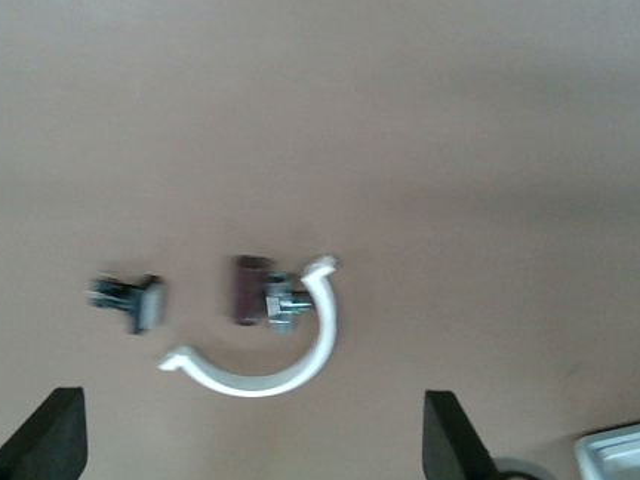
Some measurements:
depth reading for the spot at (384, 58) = 476 millimeters
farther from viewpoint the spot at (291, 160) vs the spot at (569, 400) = The spot at (569, 400)
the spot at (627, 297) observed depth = 557 millimeters
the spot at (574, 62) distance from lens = 477 millimeters
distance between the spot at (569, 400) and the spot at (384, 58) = 392 millimeters
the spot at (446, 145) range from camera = 504 millimeters
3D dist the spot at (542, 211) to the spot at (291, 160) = 231 millimeters
